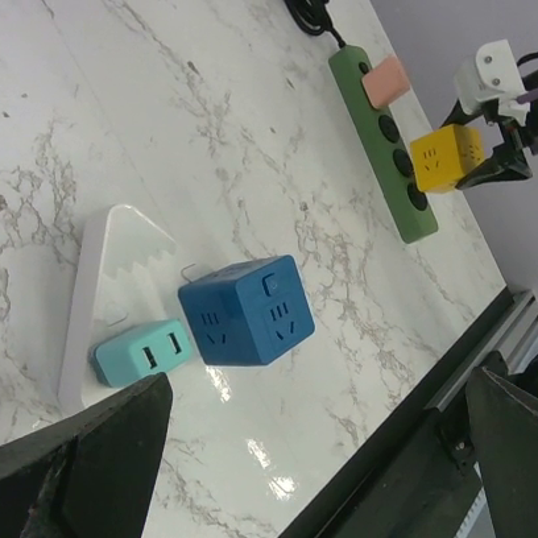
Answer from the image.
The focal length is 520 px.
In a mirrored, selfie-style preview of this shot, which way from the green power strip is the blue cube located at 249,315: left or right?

right

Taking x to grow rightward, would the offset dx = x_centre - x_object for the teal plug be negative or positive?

positive

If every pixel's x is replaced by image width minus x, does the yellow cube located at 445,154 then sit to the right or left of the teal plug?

left

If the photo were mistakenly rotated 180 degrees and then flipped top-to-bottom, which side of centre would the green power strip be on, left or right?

left

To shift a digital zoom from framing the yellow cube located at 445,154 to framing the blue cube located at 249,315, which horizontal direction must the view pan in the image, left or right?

left

